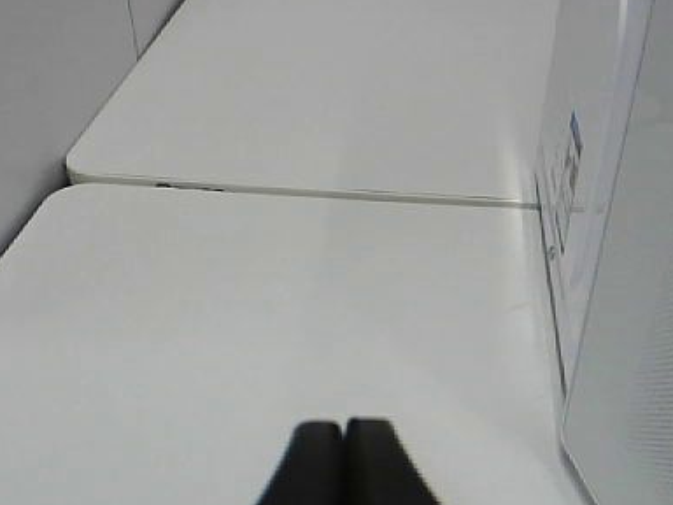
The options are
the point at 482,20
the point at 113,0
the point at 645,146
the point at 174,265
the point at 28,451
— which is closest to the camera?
the point at 645,146

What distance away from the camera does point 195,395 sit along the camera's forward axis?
433mm

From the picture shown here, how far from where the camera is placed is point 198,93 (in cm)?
72.0

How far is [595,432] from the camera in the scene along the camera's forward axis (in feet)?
1.16

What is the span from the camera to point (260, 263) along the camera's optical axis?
1.712 feet

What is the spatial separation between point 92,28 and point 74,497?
408mm

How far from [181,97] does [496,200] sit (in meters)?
0.29

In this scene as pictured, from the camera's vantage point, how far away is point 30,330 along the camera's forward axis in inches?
18.96

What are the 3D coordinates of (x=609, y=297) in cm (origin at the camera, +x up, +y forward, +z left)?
(-1.7, 32.6, -10.3)

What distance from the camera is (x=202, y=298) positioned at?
0.50 meters

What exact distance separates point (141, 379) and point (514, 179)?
0.942 ft

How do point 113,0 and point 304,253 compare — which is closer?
point 304,253

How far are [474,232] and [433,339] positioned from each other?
10.4 cm

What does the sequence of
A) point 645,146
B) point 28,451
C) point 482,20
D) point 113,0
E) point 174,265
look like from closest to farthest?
point 645,146 → point 28,451 → point 174,265 → point 113,0 → point 482,20

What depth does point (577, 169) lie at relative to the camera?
407 millimetres

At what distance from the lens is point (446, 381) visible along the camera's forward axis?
0.43 m

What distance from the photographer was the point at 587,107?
1.269 ft

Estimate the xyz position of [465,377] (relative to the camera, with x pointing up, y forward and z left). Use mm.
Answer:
(-63, 435, -65)

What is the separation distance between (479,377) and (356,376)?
0.203 feet

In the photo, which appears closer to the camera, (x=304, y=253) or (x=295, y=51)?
(x=304, y=253)

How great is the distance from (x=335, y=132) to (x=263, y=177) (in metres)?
0.08

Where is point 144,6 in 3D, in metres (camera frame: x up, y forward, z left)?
(0.221, 0.784, 0.172)

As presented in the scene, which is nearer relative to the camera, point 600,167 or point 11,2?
point 600,167
